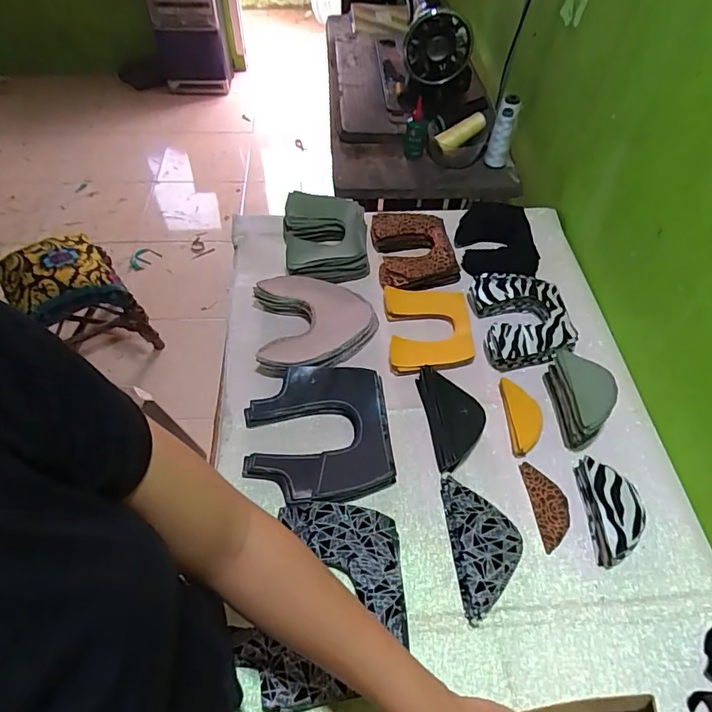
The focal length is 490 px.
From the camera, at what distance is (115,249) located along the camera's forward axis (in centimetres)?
200.4

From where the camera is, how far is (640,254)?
71.3 centimetres

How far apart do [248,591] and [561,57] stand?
116.8 centimetres

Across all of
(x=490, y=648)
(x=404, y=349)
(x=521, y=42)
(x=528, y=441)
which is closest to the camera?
(x=490, y=648)

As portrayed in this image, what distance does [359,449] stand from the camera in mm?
619

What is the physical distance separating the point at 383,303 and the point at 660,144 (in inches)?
17.81

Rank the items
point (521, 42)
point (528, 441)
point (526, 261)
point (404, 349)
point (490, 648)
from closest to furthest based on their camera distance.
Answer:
point (490, 648)
point (528, 441)
point (404, 349)
point (526, 261)
point (521, 42)

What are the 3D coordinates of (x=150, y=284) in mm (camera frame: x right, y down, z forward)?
(-798, -279, 1905)

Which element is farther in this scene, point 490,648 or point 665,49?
point 665,49

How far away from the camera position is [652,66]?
72.4cm

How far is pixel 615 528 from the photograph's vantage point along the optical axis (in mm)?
552

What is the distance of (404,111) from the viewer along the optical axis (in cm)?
113.4

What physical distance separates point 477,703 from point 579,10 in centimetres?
109.7

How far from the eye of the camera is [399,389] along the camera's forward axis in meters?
0.718

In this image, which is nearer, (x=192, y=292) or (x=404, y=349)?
(x=404, y=349)

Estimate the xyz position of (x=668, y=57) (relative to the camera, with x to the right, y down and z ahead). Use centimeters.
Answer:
(44.4, -42.3, 69.5)

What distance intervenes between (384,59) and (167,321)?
1.135 metres

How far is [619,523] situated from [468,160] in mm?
798

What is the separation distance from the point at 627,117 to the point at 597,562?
2.172 ft

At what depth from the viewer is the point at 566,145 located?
0.937 m

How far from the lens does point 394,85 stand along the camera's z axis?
1205mm

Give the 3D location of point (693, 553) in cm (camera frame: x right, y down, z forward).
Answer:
(39.7, 23.3, 57.6)

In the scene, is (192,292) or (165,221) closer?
(192,292)
